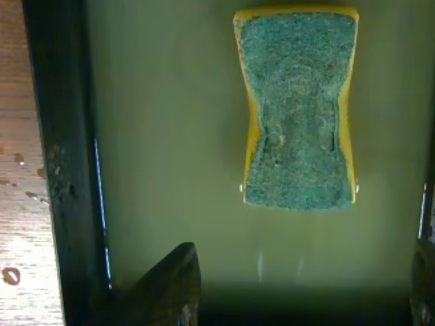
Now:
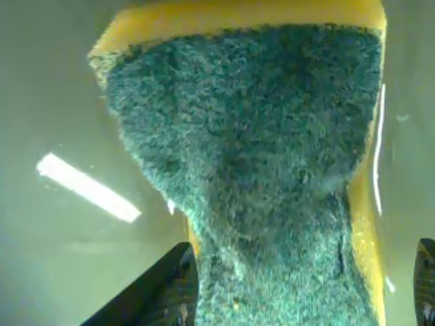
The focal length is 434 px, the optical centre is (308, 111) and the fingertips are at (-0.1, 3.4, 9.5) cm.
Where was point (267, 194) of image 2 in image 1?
[303, 86]
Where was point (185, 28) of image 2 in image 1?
[279, 13]
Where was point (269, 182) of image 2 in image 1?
[305, 81]
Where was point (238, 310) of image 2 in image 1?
[277, 168]
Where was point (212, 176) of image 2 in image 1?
[277, 80]
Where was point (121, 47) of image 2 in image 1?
[248, 16]
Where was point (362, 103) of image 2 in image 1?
[347, 45]
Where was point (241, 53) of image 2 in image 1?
[299, 20]
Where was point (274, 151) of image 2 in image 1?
[309, 65]
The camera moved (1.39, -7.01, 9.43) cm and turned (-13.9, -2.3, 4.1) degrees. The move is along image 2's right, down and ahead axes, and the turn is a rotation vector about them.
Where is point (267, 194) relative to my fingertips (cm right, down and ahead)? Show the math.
In image 1: (303, 86)
Lens distortion: small
Without the rotation = (303, 86) rotated by (13.9, 2.3, -4.1) degrees = (315, -23)
Disparity in y = -23 - 194 = -217 px
Pixels from centre = -23 - 111 = -134 px
Depth = (focal length * move down - pixels from centre * move ahead) / disparity = (434 * (-7.01) - (-134) * 9.43) / (-217) = (-3042.34 - (-1263.62)) / (-217) = -1778.72 / (-217) = 8.2 cm
Right of the camera = (x - centre x) * depth / focal length = (267 - 308) * 8.2 / 434 = -0.8 cm
Down from the camera = (y - centre y) * depth / focal length = (194 - 111) * 8.2 / 434 = 1.6 cm
From the fingertips = (right, down, depth) - fingertips = (-0.8, 1.6, 8.2) - (-0.1, 3.4, 9.5) = (-0.7, -1.8, -1.3) cm
If I closed now, would that point be between the fingertips? no
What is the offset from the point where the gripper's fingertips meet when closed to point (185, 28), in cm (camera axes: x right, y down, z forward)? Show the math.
In image 1: (279, 13)
Lens distortion: small
Without the rotation = (279, 13) rotated by (13.9, 2.3, -4.1) degrees = (283, -104)
Disparity in y = -104 - 28 = -132 px
Pixels from centre = -104 - 111 = -215 px
Depth = (focal length * move down - pixels from centre * move ahead) / disparity = (434 * (-7.01) - (-215) * 9.43) / (-132) = (-3042.34 - (-2027.45)) / (-132) = -1014.89 / (-132) = 7.7 cm
Right of the camera = (x - centre x) * depth / focal length = (185 - 308) * 7.7 / 434 = -2.2 cm
Down from the camera = (y - centre y) * depth / focal length = (28 - 111) * 7.7 / 434 = -1.5 cm
From the fingertips = (right, down, depth) - fingertips = (-2.2, -1.5, 7.7) - (-0.1, 3.4, 9.5) = (-2.1, -4.9, -1.8) cm
If I closed now, would that point be between the fingertips? no
